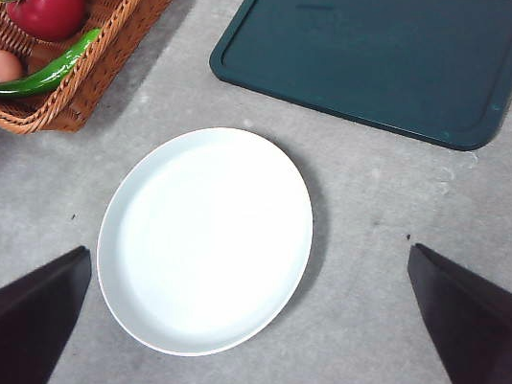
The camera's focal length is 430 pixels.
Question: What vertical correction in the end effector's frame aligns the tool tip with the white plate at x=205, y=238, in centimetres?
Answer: down 12.1

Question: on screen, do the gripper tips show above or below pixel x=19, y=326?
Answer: above

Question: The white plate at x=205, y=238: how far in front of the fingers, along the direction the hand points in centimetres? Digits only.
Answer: 20.4

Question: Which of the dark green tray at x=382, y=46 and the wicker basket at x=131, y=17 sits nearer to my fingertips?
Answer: dark green tray

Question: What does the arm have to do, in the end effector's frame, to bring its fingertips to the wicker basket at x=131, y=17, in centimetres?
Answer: left 12.3, then up 4.3, then forward 37.2

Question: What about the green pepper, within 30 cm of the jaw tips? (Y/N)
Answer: N

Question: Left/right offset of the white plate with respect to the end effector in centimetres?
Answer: left 3.7

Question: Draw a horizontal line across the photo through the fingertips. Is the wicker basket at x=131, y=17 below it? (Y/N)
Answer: N

